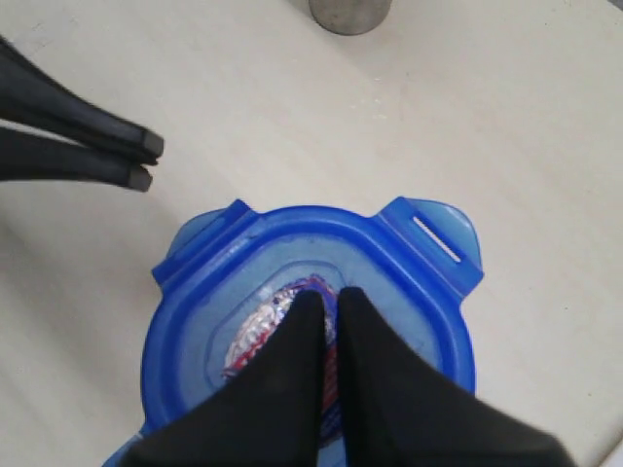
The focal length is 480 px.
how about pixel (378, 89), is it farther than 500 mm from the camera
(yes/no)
no
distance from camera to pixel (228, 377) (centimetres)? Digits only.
12.9
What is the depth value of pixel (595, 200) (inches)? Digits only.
12.8
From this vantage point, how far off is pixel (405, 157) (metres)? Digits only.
0.337
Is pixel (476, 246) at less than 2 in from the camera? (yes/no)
no
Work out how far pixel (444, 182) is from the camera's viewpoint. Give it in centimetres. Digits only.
33.1
